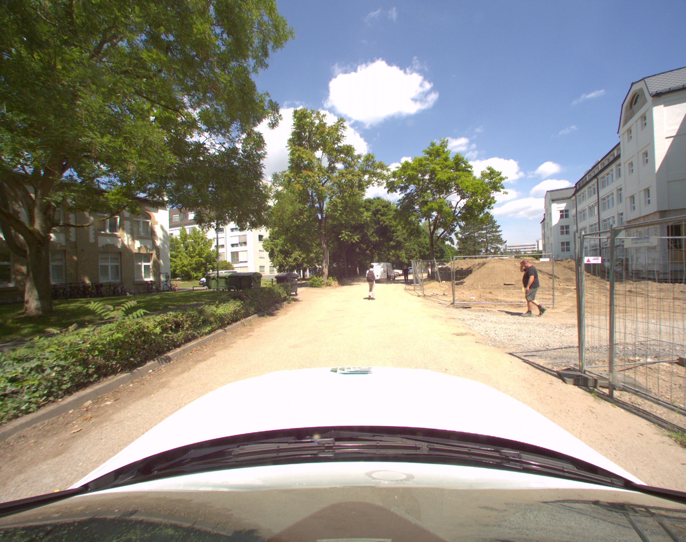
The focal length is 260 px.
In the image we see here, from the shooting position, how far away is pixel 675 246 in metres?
28.7

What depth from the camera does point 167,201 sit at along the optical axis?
5.58m

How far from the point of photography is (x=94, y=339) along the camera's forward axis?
3.50 metres

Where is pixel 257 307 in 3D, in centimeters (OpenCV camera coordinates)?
(-300, 124, 856)

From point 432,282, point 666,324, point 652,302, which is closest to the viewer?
point 666,324

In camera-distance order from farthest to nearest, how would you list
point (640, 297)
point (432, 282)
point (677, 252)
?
point (677, 252) → point (432, 282) → point (640, 297)

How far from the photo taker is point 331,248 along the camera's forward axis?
2322cm

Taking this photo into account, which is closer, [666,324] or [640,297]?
[666,324]

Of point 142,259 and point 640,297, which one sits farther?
point 142,259

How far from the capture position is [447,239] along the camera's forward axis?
80.7 feet

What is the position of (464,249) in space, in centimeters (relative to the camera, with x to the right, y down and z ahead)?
(3520, -603, 7775)

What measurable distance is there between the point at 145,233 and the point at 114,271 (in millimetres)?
3773

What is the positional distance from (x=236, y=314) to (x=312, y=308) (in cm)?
370

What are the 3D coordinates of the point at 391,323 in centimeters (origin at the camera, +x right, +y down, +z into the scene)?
(127, 152, 739)

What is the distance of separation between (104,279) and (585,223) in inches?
3100

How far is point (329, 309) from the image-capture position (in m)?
9.97

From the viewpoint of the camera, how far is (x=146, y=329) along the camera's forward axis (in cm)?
395

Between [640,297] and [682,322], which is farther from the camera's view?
[640,297]

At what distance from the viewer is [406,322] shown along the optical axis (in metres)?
7.43

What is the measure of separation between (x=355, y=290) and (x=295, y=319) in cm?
1069

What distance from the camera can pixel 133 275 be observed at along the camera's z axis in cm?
2050

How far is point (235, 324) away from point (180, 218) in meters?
64.6

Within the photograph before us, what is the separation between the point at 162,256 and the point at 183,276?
21766mm
